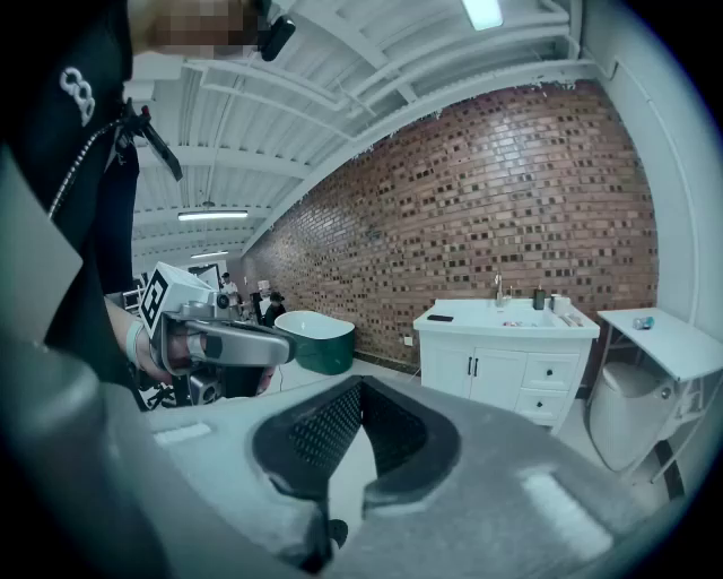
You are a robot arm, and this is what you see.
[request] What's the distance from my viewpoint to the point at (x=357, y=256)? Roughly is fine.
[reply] 190cm
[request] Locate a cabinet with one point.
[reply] (x=502, y=363)
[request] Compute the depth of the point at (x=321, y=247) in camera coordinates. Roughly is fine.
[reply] 230cm
